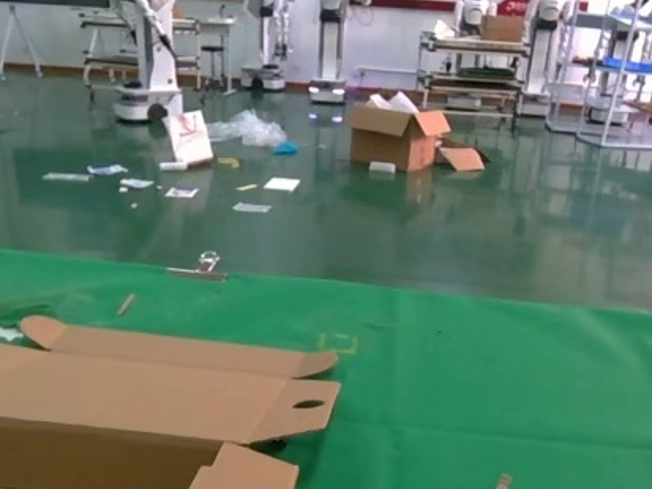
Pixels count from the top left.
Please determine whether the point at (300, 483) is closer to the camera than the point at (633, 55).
yes
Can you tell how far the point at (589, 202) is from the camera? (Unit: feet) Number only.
11.9
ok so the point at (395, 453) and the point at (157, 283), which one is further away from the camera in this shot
point at (157, 283)
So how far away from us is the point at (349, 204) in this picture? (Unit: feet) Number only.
11.3
